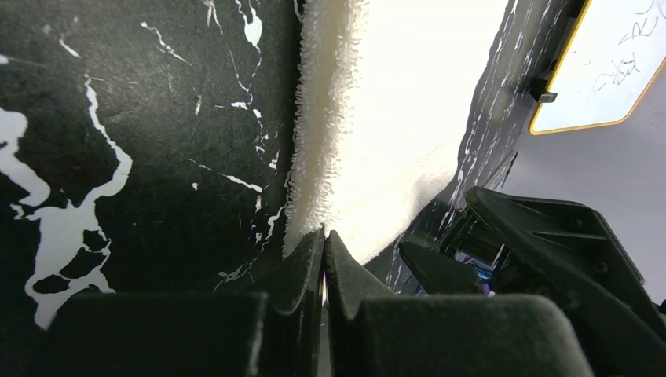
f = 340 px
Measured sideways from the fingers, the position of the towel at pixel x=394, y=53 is 3 cm to the right.
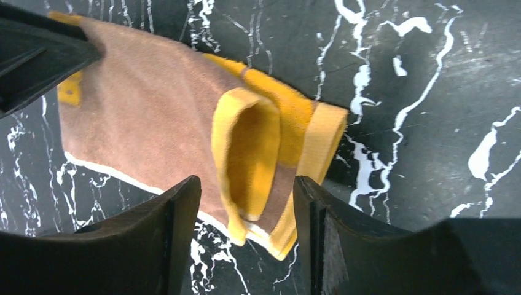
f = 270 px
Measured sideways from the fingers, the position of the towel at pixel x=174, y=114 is 6 cm to the left.
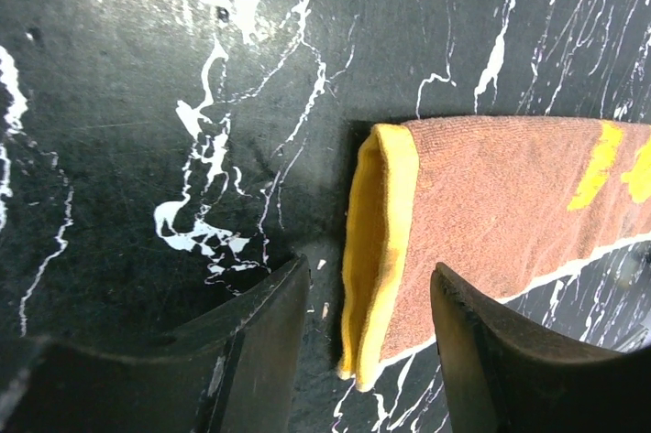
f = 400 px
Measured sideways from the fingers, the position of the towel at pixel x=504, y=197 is 7 cm to the right.
